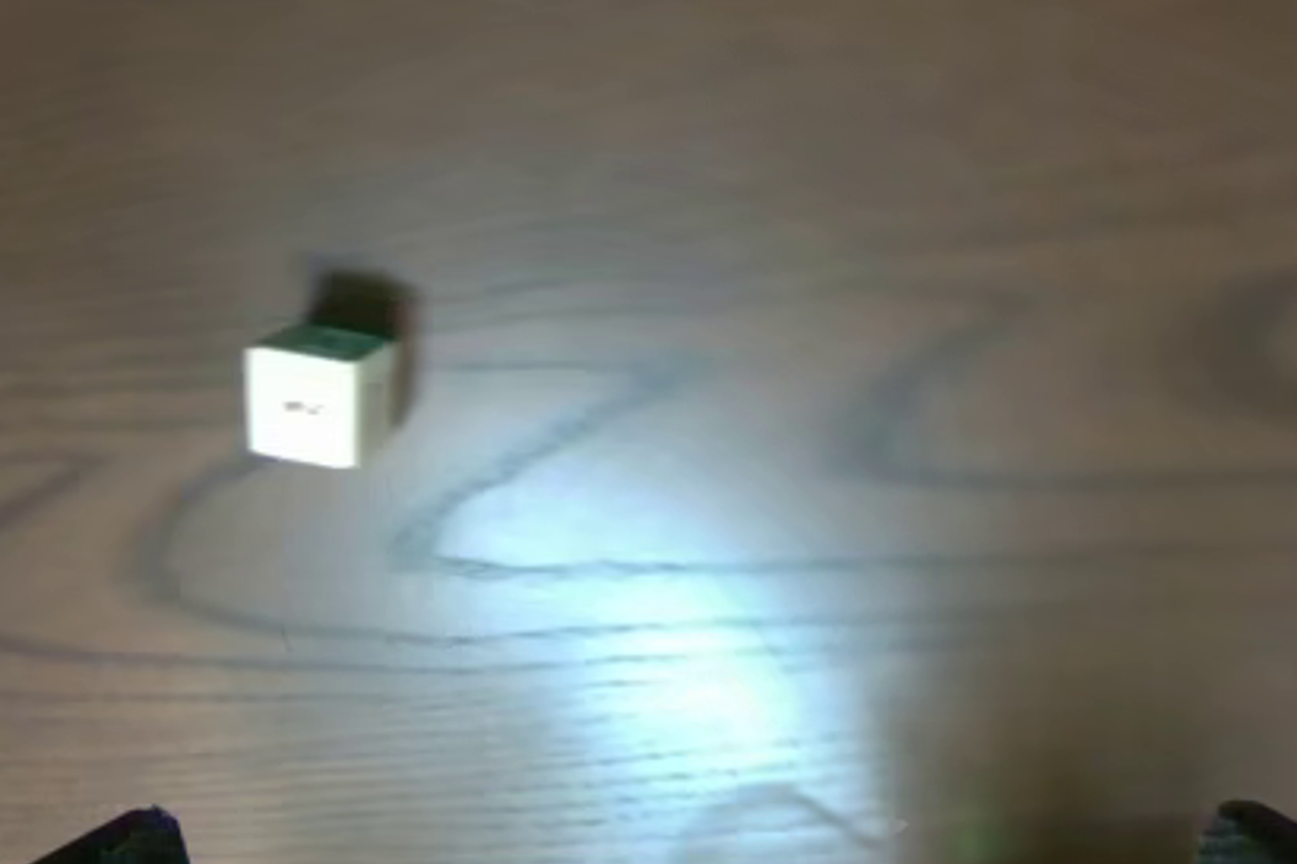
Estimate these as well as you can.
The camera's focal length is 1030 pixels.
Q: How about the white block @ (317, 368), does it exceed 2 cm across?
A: Yes.
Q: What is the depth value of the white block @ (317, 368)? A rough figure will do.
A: ~27 cm.
